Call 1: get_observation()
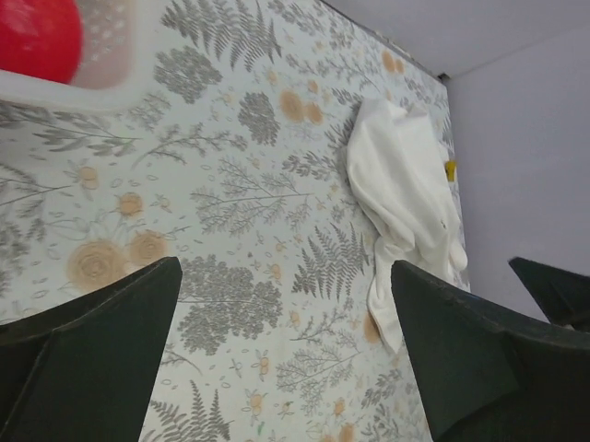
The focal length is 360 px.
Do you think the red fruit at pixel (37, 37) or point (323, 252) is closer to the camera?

red fruit at pixel (37, 37)

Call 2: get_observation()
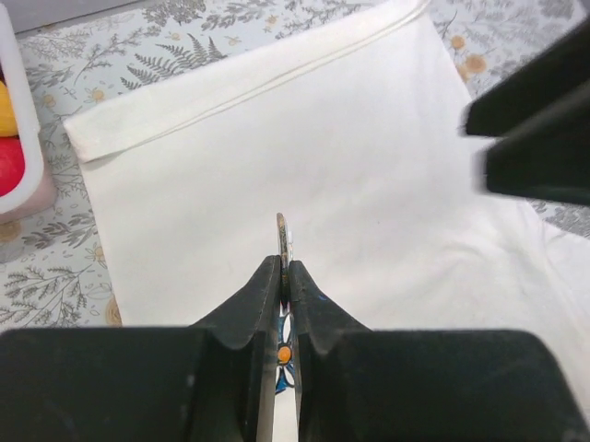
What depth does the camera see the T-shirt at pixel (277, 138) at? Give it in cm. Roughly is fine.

44

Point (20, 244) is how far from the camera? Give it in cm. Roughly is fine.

39

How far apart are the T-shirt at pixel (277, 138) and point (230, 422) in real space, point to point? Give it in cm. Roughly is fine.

40

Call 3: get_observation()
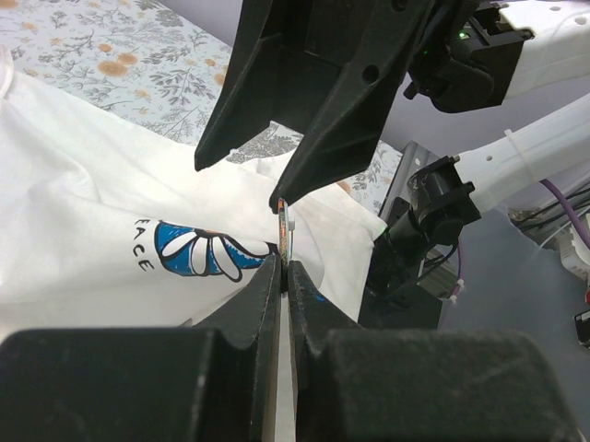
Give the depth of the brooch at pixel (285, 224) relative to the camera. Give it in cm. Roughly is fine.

14

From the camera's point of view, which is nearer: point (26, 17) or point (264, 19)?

point (264, 19)

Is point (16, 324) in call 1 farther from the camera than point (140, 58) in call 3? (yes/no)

No.

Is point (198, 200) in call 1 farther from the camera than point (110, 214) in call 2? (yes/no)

No.

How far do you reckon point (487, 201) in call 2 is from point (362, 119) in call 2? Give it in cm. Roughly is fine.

18

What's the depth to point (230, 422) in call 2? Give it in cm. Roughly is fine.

6

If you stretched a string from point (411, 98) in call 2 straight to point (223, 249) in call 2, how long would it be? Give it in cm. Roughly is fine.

31

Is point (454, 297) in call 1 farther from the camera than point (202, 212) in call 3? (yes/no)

No.

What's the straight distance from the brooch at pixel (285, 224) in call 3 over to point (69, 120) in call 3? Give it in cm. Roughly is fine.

44

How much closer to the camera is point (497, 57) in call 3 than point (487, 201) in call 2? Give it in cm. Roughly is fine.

17

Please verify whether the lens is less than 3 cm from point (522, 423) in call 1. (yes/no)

No.

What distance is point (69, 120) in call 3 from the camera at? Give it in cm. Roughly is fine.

46

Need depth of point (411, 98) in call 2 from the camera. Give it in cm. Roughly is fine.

46

